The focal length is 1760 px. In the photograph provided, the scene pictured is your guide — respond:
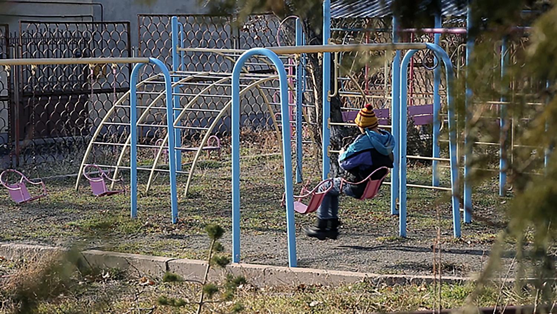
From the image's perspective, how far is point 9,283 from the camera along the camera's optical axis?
657 cm

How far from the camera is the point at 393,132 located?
49.3 feet

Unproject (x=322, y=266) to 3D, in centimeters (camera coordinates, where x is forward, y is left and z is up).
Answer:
(1226, -31, -76)

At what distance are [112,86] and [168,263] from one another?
1948 centimetres

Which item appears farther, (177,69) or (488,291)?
(177,69)

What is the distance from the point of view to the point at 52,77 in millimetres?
29359

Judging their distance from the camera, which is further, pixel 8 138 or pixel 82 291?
pixel 8 138

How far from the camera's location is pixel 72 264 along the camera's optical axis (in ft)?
14.1

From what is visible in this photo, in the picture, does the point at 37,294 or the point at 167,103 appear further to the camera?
the point at 167,103

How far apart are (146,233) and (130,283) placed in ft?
14.1

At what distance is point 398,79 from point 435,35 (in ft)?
13.2

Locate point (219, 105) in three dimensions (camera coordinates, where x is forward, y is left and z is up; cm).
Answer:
(3531, 118, 104)

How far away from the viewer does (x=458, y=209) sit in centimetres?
1394

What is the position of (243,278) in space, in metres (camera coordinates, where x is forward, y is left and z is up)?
(6.75, 0.13, -0.47)

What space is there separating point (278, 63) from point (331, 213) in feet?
7.49

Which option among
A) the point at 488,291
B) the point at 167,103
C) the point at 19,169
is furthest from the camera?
the point at 19,169

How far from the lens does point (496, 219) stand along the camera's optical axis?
16.4m

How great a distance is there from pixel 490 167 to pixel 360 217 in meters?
12.6

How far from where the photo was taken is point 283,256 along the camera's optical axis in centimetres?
1305

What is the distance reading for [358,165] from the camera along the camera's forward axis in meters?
13.9

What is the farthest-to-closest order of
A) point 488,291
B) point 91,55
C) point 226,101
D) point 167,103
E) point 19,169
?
point 226,101 → point 91,55 → point 19,169 → point 167,103 → point 488,291

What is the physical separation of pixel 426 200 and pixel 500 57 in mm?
13477

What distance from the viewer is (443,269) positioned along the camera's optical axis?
11.8 m
